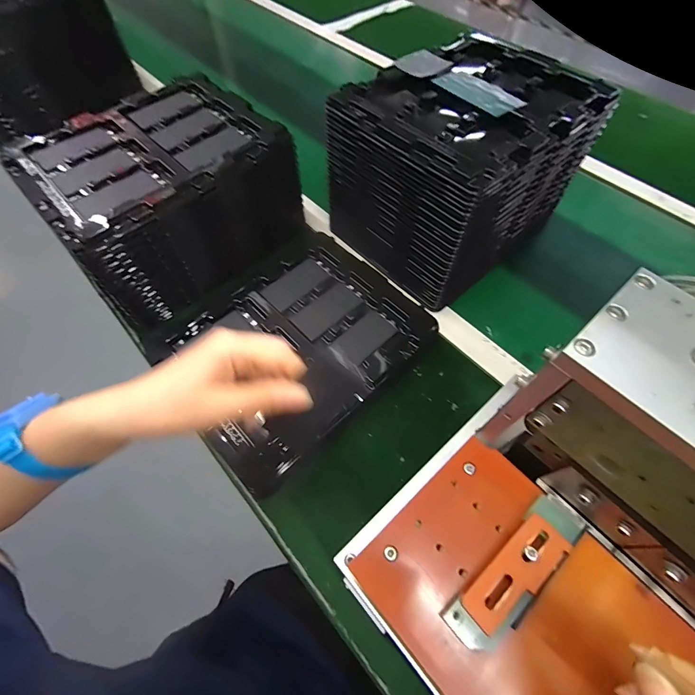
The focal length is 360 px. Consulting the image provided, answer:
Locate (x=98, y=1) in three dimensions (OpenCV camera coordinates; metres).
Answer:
(-0.423, -0.589, 0.615)

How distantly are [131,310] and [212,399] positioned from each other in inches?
11.47

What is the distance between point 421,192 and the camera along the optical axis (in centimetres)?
38.1

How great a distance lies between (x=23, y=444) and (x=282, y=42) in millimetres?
1296

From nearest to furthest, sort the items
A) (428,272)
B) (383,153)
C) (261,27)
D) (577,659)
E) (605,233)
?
(577,659)
(383,153)
(428,272)
(605,233)
(261,27)

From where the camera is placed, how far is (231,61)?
47.05 inches

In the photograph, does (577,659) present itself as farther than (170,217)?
No

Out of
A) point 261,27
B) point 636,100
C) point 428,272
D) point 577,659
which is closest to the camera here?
point 577,659

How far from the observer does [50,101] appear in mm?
696

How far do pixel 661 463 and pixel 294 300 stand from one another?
369mm

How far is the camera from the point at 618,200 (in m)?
0.58

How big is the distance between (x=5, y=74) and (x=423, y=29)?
0.99 m

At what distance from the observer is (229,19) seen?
1115 millimetres

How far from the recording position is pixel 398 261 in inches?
18.33

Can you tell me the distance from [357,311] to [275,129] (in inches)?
9.46

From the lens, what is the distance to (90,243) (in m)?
0.35

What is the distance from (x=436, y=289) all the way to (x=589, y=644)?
34.1 cm

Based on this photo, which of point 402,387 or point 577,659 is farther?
point 402,387

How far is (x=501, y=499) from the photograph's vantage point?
265 mm

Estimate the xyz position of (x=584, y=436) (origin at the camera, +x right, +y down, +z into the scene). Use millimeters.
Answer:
(132, 50, 201)

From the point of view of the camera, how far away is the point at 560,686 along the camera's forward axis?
225mm

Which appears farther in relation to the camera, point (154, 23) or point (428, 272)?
point (154, 23)

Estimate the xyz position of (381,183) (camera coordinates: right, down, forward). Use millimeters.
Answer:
(39, -187, 412)
